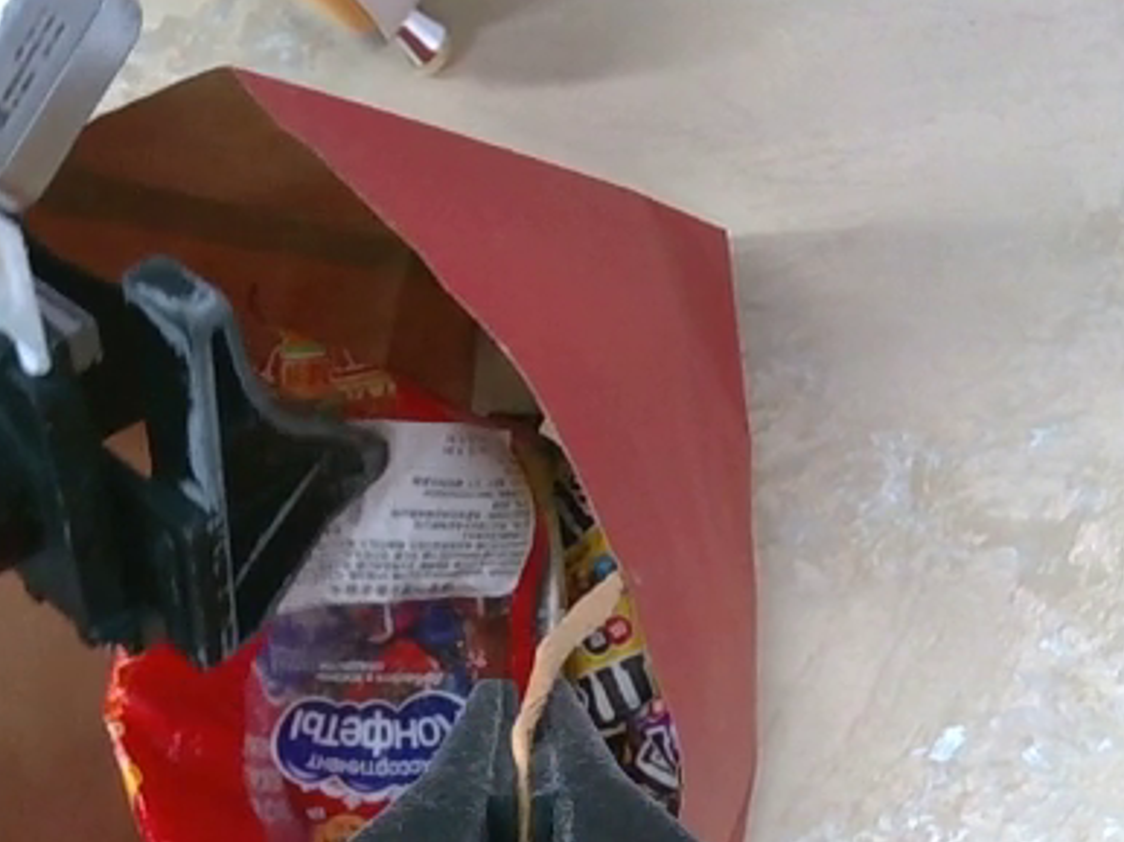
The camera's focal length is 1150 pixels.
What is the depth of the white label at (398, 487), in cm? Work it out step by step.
True size ≈ 5.5 cm
Endpoints: (394, 425), (408, 599)
Size in pixels = √((408 − 394)² + (599 − 425)²) = 175 px
Depth = focal length × true size ÷ size in pixels = 1150 × 5.5 ÷ 175 = 36.1 cm
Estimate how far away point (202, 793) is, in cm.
33.0
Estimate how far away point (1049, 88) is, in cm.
41.6
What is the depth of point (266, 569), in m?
0.279
